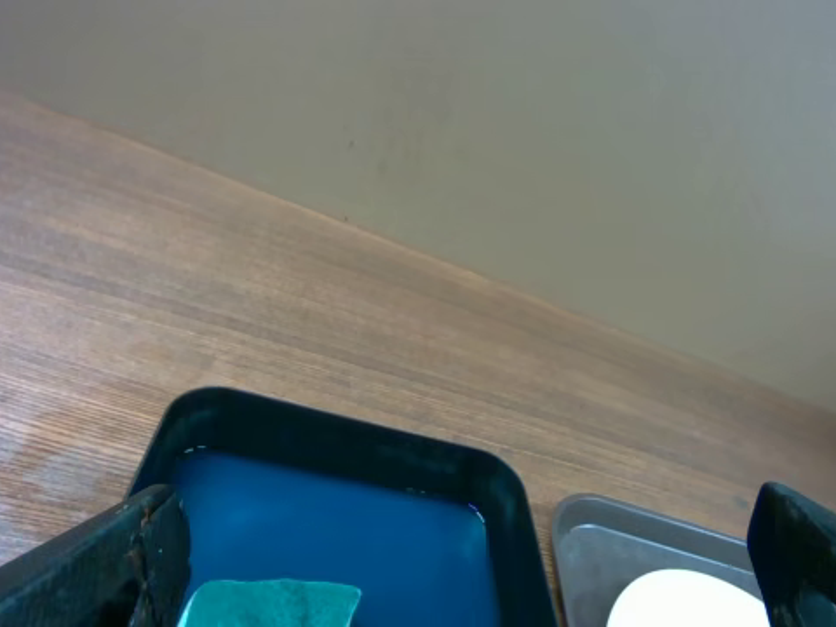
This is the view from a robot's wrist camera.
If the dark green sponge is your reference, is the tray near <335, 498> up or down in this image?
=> up
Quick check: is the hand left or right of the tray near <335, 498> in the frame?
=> right
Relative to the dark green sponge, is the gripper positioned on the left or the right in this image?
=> right
